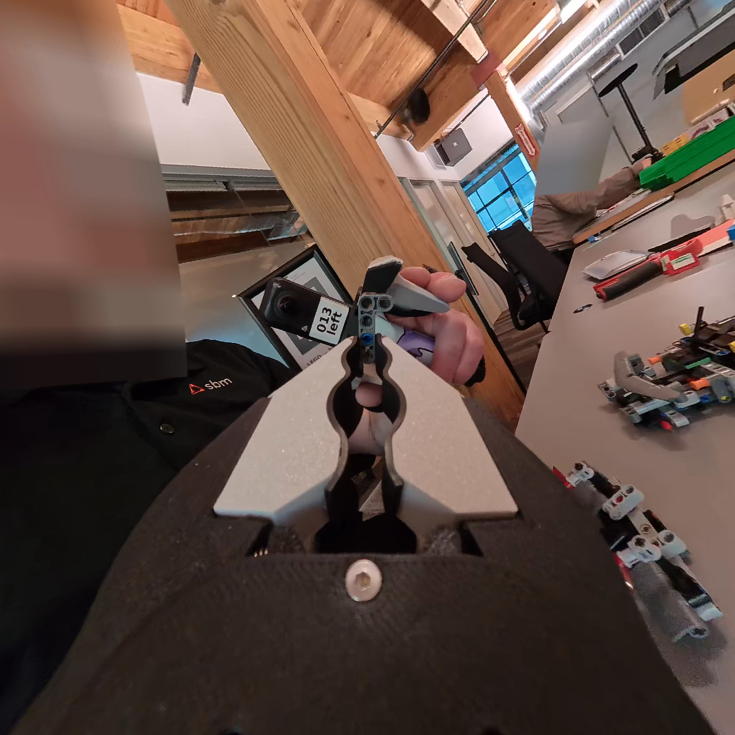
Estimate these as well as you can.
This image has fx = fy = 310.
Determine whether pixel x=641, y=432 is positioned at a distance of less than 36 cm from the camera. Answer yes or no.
yes
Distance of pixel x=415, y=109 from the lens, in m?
about 4.304 m
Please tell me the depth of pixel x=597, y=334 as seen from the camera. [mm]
about 483 mm
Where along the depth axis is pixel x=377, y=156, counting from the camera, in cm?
about 67.4 cm
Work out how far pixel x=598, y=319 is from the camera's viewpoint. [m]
about 0.532 m
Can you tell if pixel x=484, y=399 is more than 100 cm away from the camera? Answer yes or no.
no
